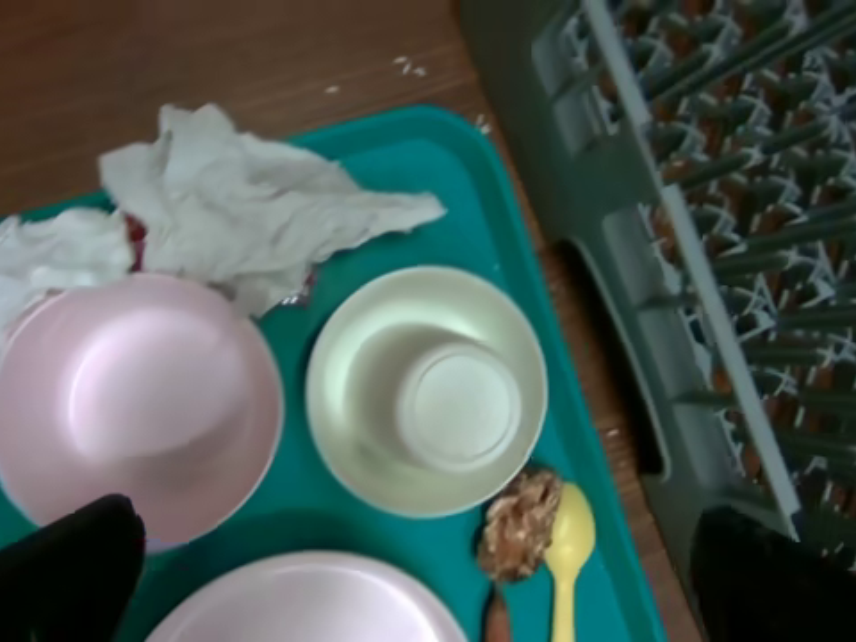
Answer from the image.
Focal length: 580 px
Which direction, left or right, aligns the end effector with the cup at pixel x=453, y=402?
Right
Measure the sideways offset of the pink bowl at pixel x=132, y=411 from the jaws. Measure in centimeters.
14.2 centimeters left
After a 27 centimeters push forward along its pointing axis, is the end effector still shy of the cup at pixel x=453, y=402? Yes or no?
No
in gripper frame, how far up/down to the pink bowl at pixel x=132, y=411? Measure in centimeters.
9.4 centimeters down
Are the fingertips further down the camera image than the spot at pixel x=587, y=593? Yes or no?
No
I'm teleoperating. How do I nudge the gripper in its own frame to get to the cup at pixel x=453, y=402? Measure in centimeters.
1.5 centimeters right / 6.2 centimeters down / 12.9 centimeters forward
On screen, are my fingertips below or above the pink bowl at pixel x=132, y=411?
Below
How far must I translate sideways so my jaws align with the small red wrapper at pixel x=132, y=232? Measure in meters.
0.119 meters left
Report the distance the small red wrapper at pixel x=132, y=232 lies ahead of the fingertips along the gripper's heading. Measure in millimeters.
162 millimeters
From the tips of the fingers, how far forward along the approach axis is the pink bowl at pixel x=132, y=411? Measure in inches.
6.6 inches
